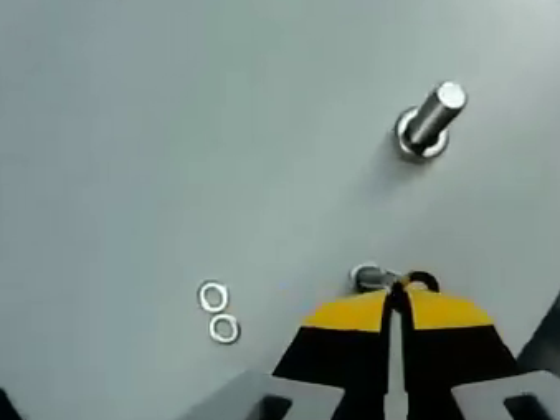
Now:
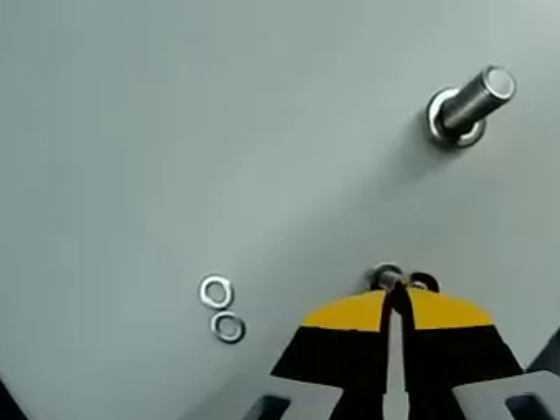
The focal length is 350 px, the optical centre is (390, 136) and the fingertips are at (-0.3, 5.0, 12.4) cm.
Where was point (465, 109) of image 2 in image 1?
[426, 123]
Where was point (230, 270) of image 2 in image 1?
[225, 276]
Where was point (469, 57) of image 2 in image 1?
[434, 78]
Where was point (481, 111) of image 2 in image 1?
[440, 123]
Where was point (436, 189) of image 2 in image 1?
[411, 199]
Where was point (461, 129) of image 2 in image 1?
[426, 142]
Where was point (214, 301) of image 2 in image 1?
[211, 305]
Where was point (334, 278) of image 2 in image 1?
[322, 280]
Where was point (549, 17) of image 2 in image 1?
[510, 37]
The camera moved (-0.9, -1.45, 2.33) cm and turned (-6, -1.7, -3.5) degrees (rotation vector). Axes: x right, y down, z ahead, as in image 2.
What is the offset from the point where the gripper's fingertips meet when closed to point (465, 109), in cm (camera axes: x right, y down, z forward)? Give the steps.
Same point in image 1: (426, 123)
Lens distortion: small
With the camera's turn undone = (426, 123) rotated by (6, 1.7, 3.5) degrees = (439, 89)
Shift in x = 439 - 465 = -26 px
Pixels from centre = 439 - 390 = 49 px
Depth = (focal length * move right - pixels from centre * move ahead) / shift = (350 * (-0.9) - 49 * 2.33) / (-26) = (-315 - 114.17) / (-26) = -429.17 / (-26) = 16.5 cm
Right of the camera = (x - centre x) * depth / focal length = (465 - 390) * 16.5 / 350 = 3.5 cm
Down from the camera = (y - centre y) * depth / focal length = (109 - 136) * 16.5 / 350 = -1.3 cm
From the fingertips = (right, down, depth) - fingertips = (3.5, -1.3, 16.5) - (-0.3, 5.0, 12.4) = (3.8, -6.3, 4.1) cm
Would closing now pinch that exact spot? no
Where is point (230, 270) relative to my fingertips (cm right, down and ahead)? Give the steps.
Same point in image 1: (225, 276)
Lens distortion: large, but it mostly cancels out here
With the camera's turn undone = (225, 276) rotated by (6, 1.7, 3.5) degrees = (236, 224)
Shift in y = 224 - 270 = -46 px
Pixels from centre = 224 - 136 = 88 px
Depth = (focal length * move down - pixels from centre * move ahead) / shift = (350 * (-1.45) - 88 * 2.33) / (-46) = (-507.5 - 205.04) / (-46) = -712.54 / (-46) = 15.5 cm
Right of the camera: about -8.1 cm
Down from the camera: about 6.8 cm
From the fingertips = (right, down, depth) - fingertips = (-8.1, 6.8, 15.5) - (-0.3, 5.0, 12.4) = (-7.8, 1.8, 3.1) cm
Would closing now pinch that exact spot? no
